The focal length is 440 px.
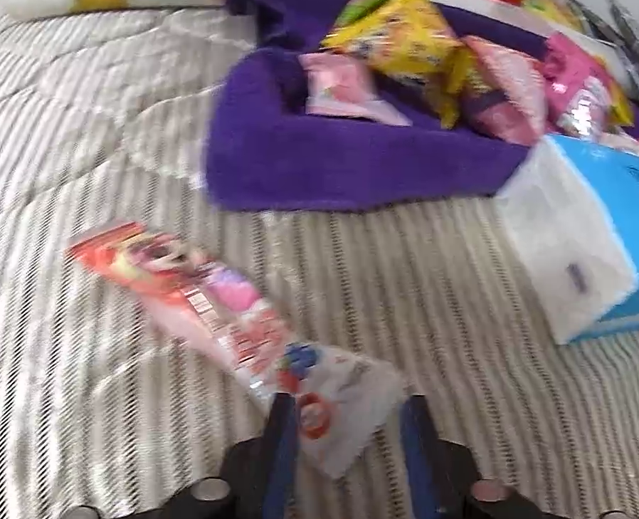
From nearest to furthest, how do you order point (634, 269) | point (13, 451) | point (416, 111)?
point (13, 451), point (634, 269), point (416, 111)

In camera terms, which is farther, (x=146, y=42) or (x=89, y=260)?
(x=146, y=42)

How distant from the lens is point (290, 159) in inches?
6.79

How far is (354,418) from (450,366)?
0.046m

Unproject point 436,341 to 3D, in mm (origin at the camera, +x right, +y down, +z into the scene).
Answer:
(45, 31, 163)

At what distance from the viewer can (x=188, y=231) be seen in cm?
17.2

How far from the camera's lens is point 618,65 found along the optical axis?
392mm

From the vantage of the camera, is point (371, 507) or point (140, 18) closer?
point (371, 507)

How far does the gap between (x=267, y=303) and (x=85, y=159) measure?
12.0 cm

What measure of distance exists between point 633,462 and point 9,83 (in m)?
0.406

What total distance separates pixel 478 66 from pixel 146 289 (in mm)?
188

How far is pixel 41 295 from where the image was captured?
5.61 inches

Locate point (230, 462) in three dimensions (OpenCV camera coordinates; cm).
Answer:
(-2.1, 4.5, 9.0)

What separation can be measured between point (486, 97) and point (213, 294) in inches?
6.79

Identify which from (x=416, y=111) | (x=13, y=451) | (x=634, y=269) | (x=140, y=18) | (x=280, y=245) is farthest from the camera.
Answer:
(x=140, y=18)

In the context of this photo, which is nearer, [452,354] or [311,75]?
[452,354]

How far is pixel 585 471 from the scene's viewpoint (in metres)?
0.137

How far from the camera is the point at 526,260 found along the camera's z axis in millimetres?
194

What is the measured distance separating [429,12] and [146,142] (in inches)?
6.64

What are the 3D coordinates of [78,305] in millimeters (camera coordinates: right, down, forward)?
(-89, 15, 144)

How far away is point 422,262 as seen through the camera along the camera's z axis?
0.607 ft

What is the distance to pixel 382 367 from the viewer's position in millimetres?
149

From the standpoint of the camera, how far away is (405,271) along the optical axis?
0.180 meters
